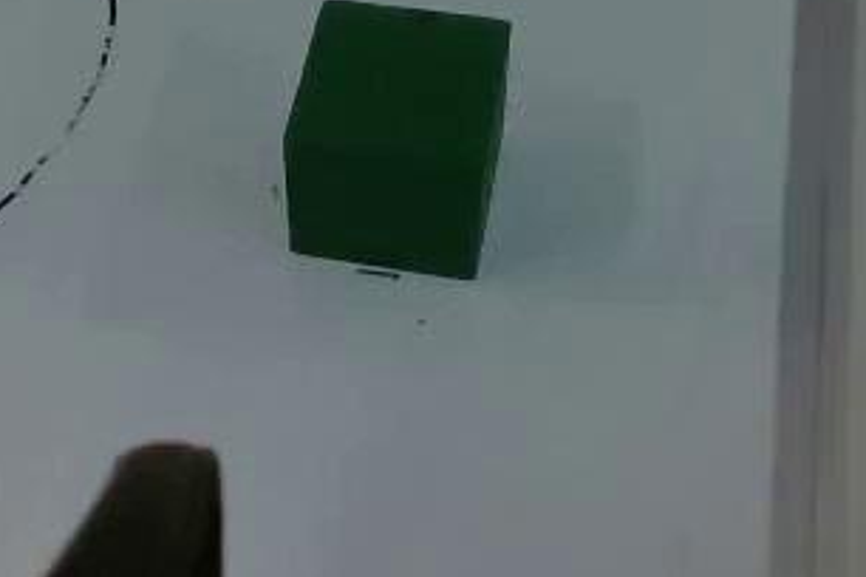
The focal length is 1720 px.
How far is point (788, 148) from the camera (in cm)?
46.5
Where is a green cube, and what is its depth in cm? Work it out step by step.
Pixel: (391, 145)
Endpoints: (375, 263), (410, 8)
Size in the image = √((410 - 375)² + (263 - 8)²) = 257 px
Real size ≈ 6.6 cm
Depth = focal length × real size / size in the image = 1720 × 6.6 / 257 = 44.2 cm
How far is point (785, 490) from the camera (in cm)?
39.9
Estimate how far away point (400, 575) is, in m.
0.391
